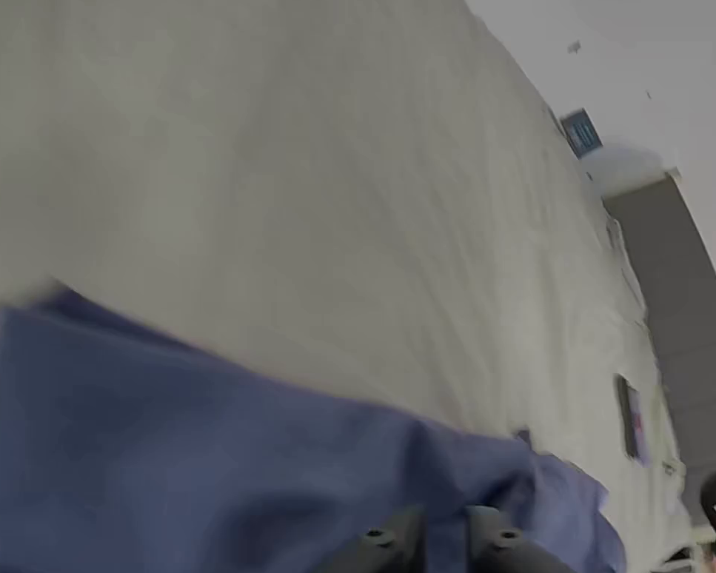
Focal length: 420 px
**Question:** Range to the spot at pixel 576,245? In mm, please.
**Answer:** 743

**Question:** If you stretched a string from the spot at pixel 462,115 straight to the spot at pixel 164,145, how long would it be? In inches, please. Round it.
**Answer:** 15

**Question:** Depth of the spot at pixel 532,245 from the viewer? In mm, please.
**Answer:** 503

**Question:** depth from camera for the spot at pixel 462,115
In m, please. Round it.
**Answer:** 0.47

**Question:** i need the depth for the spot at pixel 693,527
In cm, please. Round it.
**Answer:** 68

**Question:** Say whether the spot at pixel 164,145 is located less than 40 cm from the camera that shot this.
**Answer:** yes

